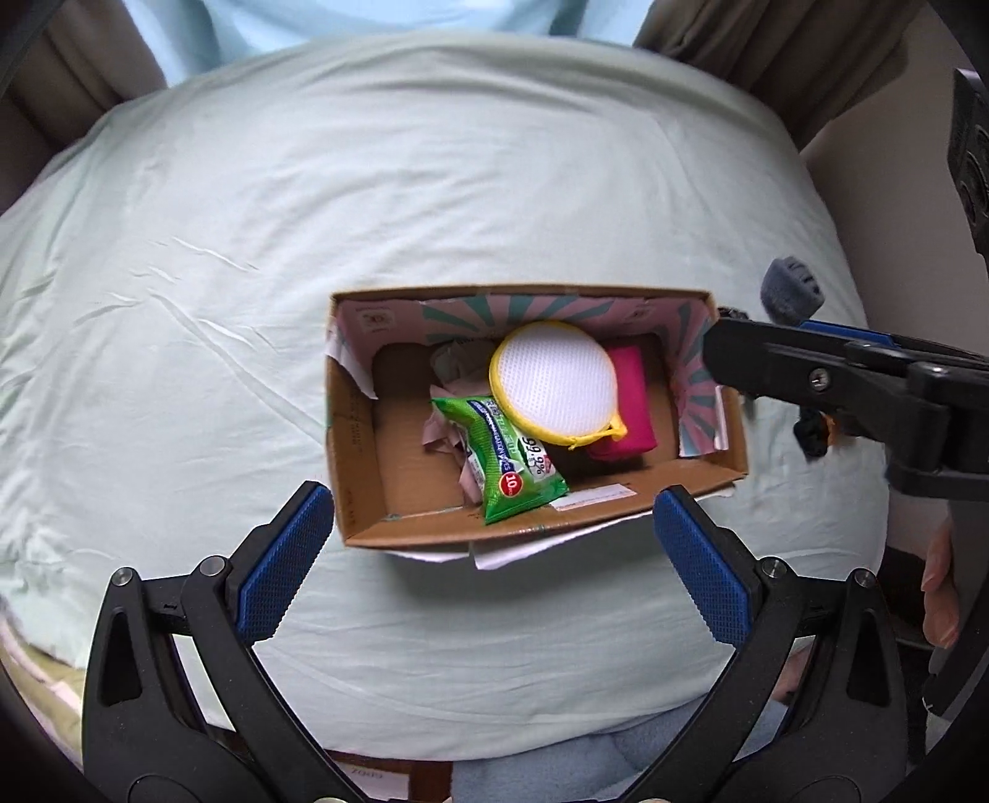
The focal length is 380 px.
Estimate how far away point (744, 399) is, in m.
0.375
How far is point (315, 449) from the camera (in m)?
0.311
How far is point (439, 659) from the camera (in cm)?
28.1
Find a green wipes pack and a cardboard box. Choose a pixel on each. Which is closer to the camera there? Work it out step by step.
Green wipes pack: pixel (513, 469), depth ~ 24.8 cm
Cardboard box: pixel (396, 495), depth ~ 30.8 cm
Depths: 24.8 < 30.8
Answer: green wipes pack
